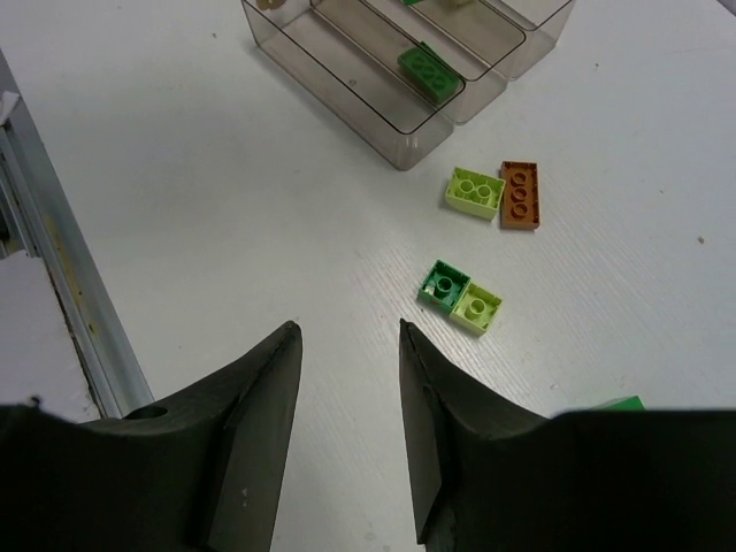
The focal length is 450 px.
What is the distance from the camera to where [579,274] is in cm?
39.5

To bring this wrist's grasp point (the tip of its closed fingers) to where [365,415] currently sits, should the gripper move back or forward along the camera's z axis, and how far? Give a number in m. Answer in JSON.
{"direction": "forward", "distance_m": 0.212}

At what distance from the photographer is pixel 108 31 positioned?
0.497 metres

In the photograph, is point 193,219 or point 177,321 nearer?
point 177,321

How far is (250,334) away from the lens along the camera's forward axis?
1.265ft

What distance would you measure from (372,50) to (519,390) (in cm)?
37.3

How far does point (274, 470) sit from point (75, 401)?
0.343 metres

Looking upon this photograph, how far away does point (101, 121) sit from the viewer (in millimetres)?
459

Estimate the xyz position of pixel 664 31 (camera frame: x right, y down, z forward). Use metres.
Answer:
(0.316, -0.268, 0.476)

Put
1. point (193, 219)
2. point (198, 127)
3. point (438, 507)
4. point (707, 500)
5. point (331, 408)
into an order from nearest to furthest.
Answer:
1. point (707, 500)
2. point (438, 507)
3. point (331, 408)
4. point (193, 219)
5. point (198, 127)

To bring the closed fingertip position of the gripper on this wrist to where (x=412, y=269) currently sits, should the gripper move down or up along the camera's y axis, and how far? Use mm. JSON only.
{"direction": "up", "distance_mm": 28}

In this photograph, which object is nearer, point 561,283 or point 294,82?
point 561,283

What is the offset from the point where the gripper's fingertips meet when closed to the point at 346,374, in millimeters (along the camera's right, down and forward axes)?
(-12, 59, 223)

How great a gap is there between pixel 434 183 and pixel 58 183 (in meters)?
0.369

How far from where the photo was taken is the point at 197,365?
37.8cm

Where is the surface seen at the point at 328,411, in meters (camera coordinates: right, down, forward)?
(-0.032, 0.104, 0.364)

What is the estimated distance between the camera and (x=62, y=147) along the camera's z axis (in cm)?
45.1

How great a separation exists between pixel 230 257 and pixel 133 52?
27.5 centimetres

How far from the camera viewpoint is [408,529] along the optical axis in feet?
1.100

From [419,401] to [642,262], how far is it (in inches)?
15.09

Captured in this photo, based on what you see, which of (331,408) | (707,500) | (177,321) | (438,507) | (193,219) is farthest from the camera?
(193,219)

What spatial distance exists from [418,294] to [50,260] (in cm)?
34.0

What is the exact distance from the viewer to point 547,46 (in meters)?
0.455

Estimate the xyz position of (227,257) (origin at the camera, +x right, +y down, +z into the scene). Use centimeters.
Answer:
(-12.8, -2.3, 40.8)

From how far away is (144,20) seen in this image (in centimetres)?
50.0

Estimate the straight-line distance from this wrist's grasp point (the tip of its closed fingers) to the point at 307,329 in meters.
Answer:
0.241

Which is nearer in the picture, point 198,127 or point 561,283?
point 561,283
